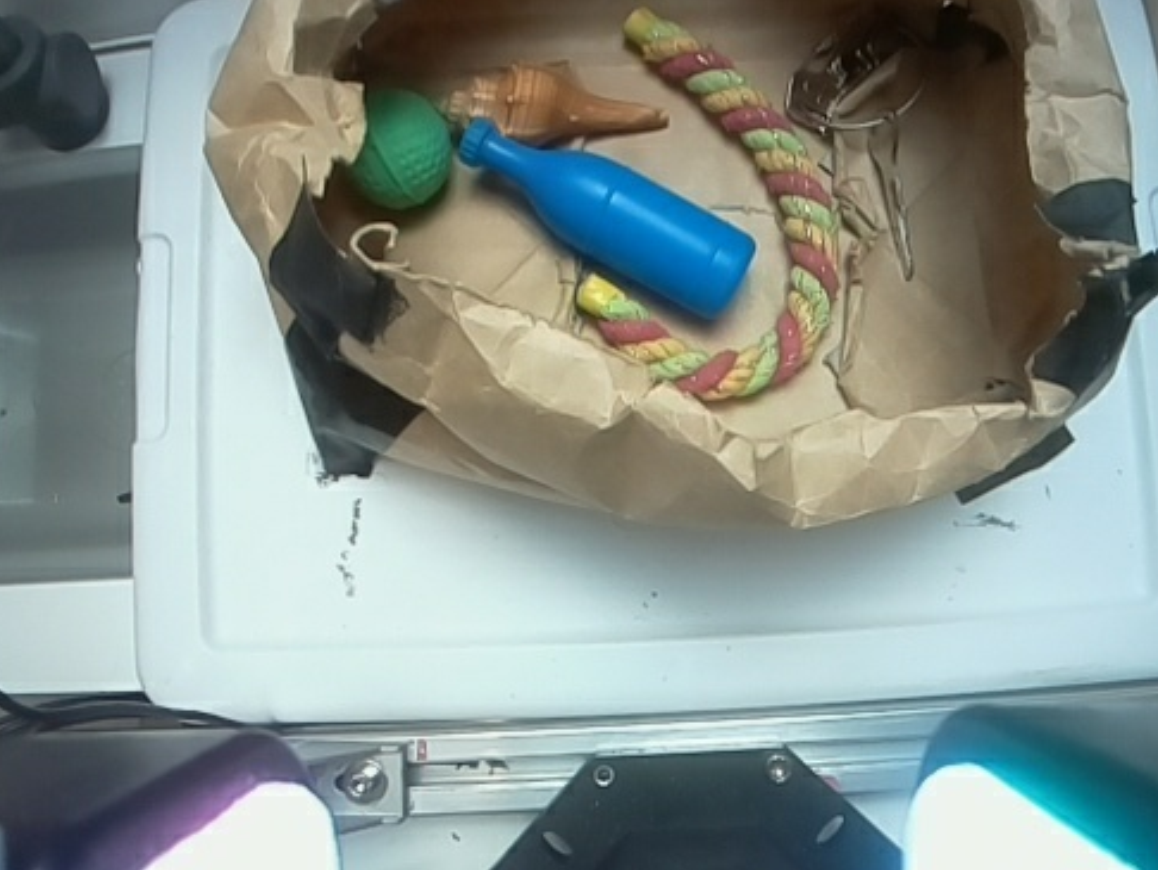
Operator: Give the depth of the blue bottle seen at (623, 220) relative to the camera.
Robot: approx. 0.271 m
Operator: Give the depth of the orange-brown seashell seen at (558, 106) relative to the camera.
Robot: approx. 0.284 m
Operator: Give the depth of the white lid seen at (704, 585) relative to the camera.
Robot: approx. 0.296 m
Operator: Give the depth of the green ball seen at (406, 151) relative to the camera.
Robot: approx. 0.269 m
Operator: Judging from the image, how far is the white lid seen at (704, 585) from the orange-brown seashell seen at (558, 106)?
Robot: approx. 0.185 m
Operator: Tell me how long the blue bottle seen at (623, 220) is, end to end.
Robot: approx. 0.111 m
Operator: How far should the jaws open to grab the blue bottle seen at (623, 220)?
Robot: approx. 0.034 m
